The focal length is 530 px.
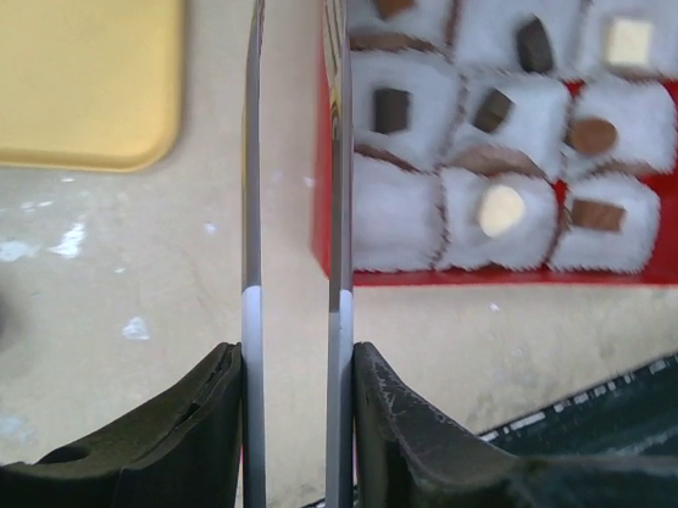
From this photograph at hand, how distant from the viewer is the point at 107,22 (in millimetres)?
301

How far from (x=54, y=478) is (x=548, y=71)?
0.36 meters

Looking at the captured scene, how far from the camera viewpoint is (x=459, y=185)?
13.68 inches

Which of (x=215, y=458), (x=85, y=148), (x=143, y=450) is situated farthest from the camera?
(x=85, y=148)

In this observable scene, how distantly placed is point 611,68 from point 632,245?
125 millimetres

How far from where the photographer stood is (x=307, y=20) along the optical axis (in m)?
0.32

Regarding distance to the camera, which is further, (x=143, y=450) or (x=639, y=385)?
(x=639, y=385)

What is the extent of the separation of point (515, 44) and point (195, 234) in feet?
0.78

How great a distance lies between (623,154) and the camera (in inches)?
14.39

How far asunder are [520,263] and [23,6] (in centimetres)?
34.5

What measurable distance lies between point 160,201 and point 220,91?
0.08 m

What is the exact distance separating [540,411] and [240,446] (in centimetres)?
35.4

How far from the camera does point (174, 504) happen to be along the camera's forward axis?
0.07 m

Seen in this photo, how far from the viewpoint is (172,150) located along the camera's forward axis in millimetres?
326

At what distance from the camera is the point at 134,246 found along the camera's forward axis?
0.33m

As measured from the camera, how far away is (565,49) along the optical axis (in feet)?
1.12

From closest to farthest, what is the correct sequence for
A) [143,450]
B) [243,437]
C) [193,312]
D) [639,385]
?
[143,450] → [243,437] → [193,312] → [639,385]

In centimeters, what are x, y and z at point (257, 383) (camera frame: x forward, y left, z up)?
(13.2, 2.1, -3.3)

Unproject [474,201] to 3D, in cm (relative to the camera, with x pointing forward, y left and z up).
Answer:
(35.1, -9.0, 3.5)

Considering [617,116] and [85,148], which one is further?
[617,116]

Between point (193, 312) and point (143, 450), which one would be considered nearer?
point (143, 450)

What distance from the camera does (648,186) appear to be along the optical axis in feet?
1.21

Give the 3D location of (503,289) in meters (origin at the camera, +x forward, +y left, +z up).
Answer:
(0.386, -0.120, -0.026)
